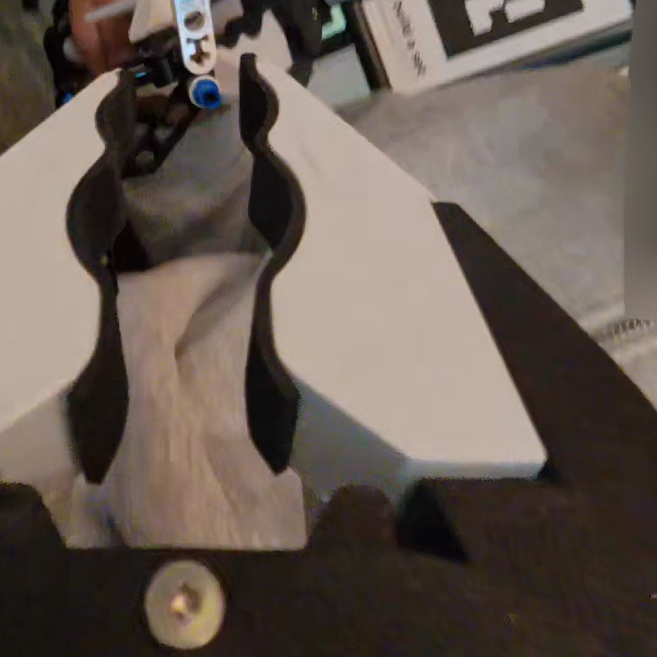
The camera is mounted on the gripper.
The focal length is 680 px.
1. Please compare point 468,31 and point 266,440 and say which is nearer to the camera. Reply in plain English.
Of point 468,31 and point 266,440, the camera is closer to point 266,440.
2. How far away from the viewer does point 179,632 sit? Roughly is fine. Reply in plain English.
Seen from the camera, point 179,632 lies at a depth of 2 in.
3. Straight-line distance, point 311,408 to point 89,192? Roughly is fine. Reply in plain English.
The straight-line distance between point 311,408 and point 89,192 is 2 in.
4. Estimate the true distance between point 468,31 and point 398,413. Roughly is fine. Reply in plain English.
The 3D distance between point 468,31 and point 398,413 comes to 30 in.
5. Where along the depth axis is point 89,192, counting from the camera? Roughly is fine. Reply in plain English.
From the viewpoint of this photo, point 89,192 is 4 in away.
6. Checking: how far is point 398,413 from my camera right now? Roughly is fine. Reply in plain English.
Point 398,413 is at a depth of 3 in.
7. Has point 311,408 got more than 6 in of space between it and the camera?
no
